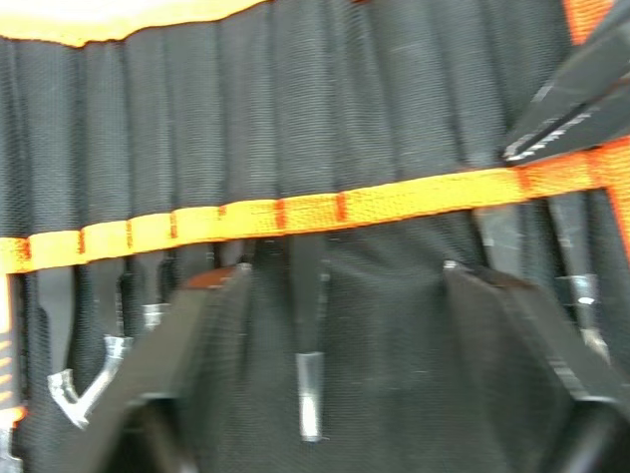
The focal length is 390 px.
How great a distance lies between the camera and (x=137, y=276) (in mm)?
102

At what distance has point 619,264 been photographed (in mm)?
98

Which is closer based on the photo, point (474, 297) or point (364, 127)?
point (474, 297)

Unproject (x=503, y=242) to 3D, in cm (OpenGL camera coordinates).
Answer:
(4.7, -0.2, -9.8)

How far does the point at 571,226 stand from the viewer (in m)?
0.100

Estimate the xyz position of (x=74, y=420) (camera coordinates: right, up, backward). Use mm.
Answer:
(-61, -47, -99)

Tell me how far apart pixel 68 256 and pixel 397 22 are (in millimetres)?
115

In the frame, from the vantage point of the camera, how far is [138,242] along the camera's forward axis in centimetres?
11.0

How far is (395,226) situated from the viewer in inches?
4.12

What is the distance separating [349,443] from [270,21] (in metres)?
0.120

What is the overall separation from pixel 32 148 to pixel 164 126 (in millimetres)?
41

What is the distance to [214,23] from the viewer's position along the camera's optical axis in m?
0.119

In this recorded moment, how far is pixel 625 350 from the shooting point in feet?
0.316

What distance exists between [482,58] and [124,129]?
106 millimetres

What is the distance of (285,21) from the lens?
0.114 meters

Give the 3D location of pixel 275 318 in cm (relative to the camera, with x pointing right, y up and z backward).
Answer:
(-1.0, -2.1, -9.9)

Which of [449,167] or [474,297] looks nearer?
[474,297]

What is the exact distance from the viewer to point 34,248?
113 millimetres

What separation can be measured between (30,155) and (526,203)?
14.3 centimetres

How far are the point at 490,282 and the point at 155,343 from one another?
6.2cm
